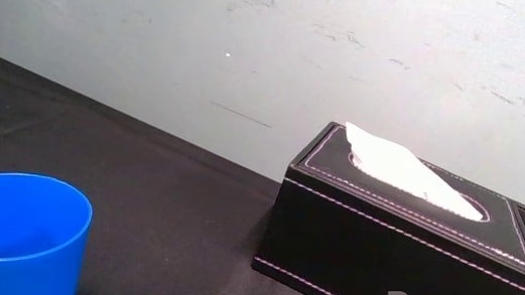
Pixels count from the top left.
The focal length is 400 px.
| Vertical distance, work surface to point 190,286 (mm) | 0 |
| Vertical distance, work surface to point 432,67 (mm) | 139 |
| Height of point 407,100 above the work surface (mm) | 84 |
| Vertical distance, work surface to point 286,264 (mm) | 19 |
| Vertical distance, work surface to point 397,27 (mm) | 171 |
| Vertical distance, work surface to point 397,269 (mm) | 59 |
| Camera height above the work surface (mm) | 206 |
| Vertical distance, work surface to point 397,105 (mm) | 72 |
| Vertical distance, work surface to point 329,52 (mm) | 105 |
